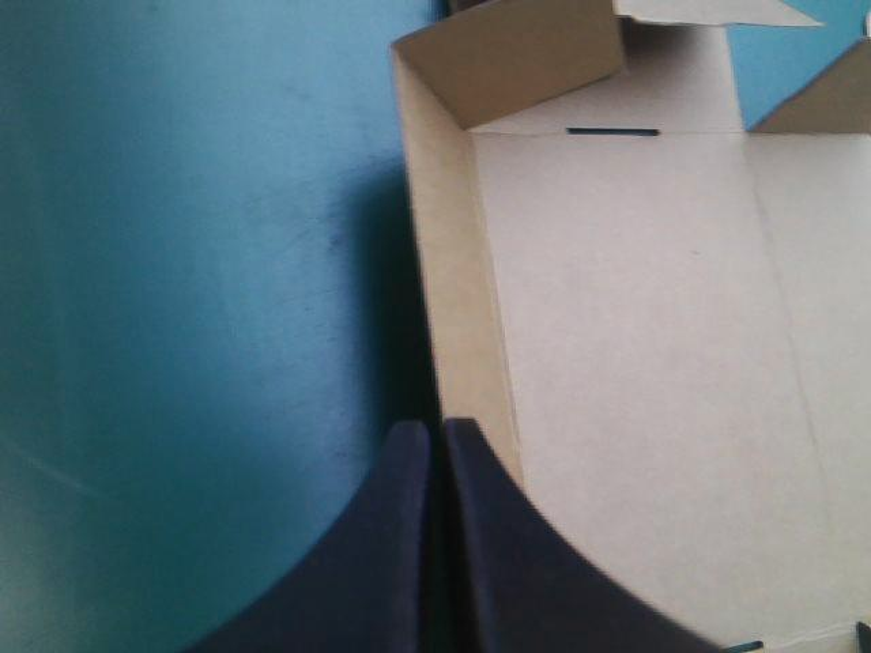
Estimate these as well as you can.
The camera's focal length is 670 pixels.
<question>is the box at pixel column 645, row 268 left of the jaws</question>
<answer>no</answer>
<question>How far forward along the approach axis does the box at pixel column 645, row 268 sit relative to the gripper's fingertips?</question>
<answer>Approx. 25.7 cm.</answer>
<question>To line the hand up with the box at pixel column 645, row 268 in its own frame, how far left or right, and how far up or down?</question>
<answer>12.2 cm right / 4.9 cm down.</answer>
